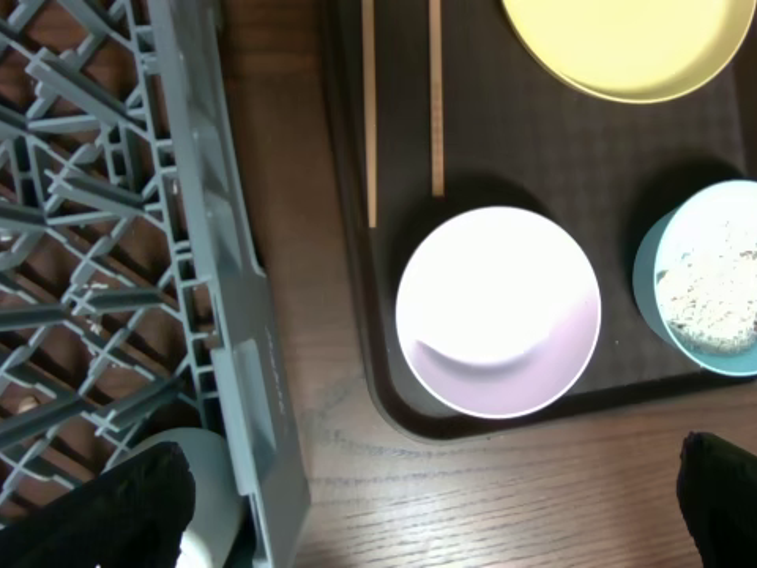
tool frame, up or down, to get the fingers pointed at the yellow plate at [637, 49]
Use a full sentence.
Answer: In the tool frame, the vertical direction toward the yellow plate at [637, 49] is up.
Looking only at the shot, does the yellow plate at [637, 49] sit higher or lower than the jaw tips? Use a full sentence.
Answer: In the shot, the yellow plate at [637, 49] appears higher than the jaw tips.
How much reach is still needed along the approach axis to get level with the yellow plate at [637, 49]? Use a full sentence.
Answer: Ignoring sideways offset, the yellow plate at [637, 49] is ahead of the fingertips along the gripper's pointing direction by 31.5 centimeters.
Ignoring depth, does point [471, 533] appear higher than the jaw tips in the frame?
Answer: No.
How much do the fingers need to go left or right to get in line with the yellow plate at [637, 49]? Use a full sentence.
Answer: The TCP must translate sideways to align with the yellow plate at [637, 49], by 14.5 centimeters right.
